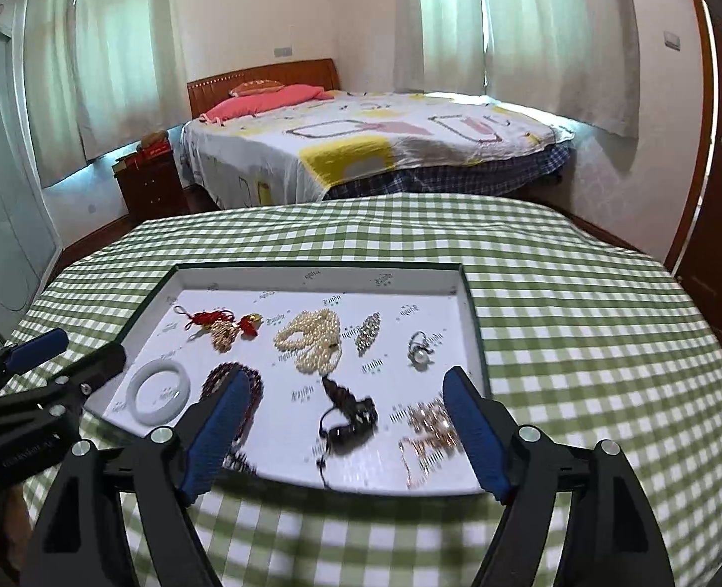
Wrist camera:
depth of the point at column 222, row 157 - 98 centimeters
3D dist the point at column 150, row 442 to the point at column 222, row 157 - 116 centimeters
estimated depth of the point at column 373, row 458 - 18 centimeters
the point at column 207, row 140 z distance from camera - 120 centimeters
Euclidean the point at column 412, row 378–the point at column 373, row 458 - 7 centimeters
lens-to-point at column 250, row 467 distance - 18 centimeters
range the point at column 250, row 467 to the point at column 207, row 140 - 148 centimeters
viewer distance to the point at column 150, row 442 - 6 centimeters
